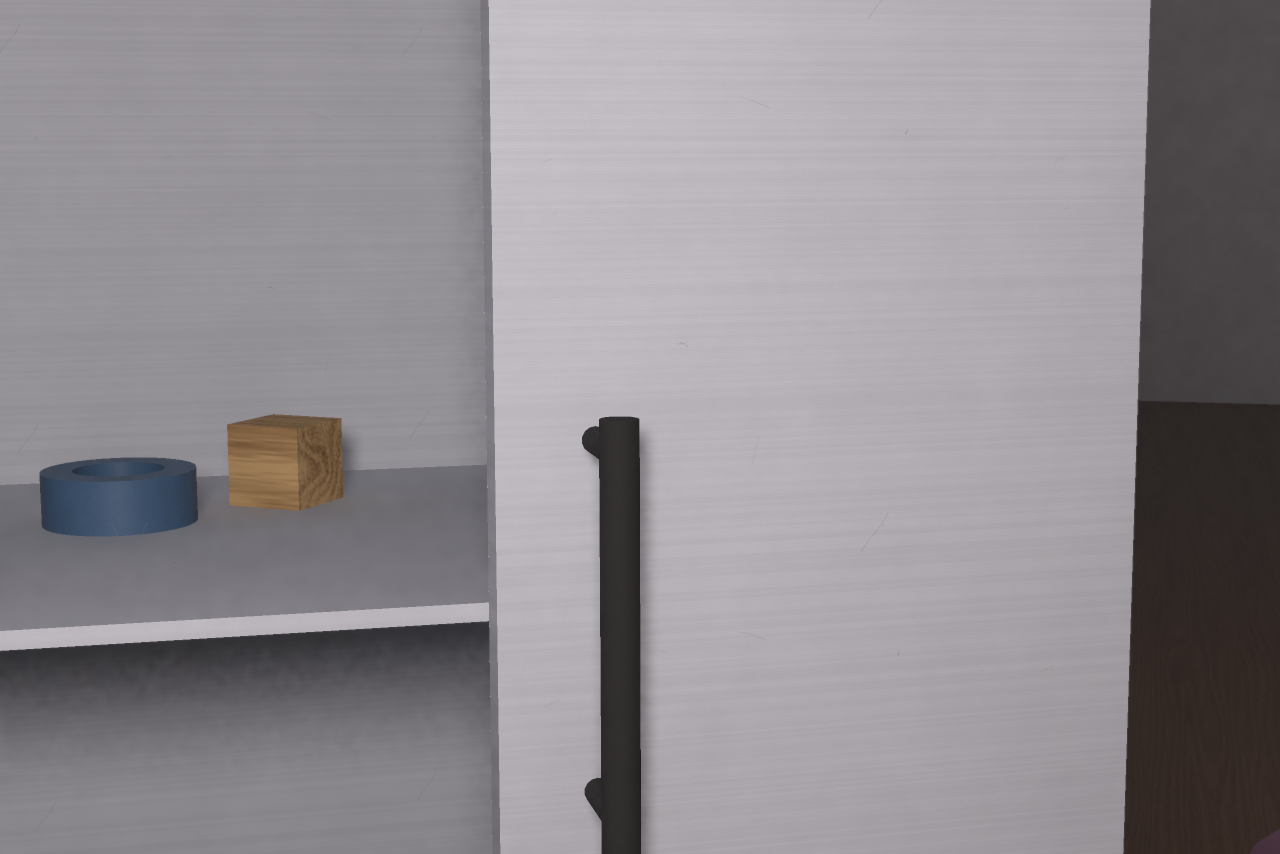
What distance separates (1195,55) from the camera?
330.4 cm

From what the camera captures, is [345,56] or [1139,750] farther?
[1139,750]

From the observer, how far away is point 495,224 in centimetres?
55.2

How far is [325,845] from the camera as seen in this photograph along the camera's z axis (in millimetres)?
839

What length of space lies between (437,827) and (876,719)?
307 mm

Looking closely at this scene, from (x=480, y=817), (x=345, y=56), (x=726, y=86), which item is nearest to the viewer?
(x=726, y=86)

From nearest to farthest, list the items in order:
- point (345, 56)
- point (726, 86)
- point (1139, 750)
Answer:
point (726, 86)
point (345, 56)
point (1139, 750)

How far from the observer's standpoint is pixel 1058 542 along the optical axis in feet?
1.99

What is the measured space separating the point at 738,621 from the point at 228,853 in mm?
338

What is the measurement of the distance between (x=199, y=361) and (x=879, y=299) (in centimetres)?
32.9

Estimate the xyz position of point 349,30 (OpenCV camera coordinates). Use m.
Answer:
(-0.116, -0.159, 0.796)

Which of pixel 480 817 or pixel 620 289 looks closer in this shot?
pixel 620 289

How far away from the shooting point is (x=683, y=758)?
587 mm

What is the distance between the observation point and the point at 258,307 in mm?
802

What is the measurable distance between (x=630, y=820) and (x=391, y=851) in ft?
1.06

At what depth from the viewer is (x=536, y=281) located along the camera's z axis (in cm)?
55.7

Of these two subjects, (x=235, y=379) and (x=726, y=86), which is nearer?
(x=726, y=86)

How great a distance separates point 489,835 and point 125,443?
0.749ft

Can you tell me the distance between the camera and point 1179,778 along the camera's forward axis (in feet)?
4.52

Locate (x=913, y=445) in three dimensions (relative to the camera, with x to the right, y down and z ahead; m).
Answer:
(0.081, 0.005, 0.591)

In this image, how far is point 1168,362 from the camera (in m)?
3.38

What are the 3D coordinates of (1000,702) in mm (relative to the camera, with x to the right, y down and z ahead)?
(110, 84, 610)

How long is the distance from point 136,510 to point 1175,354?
290.7 centimetres
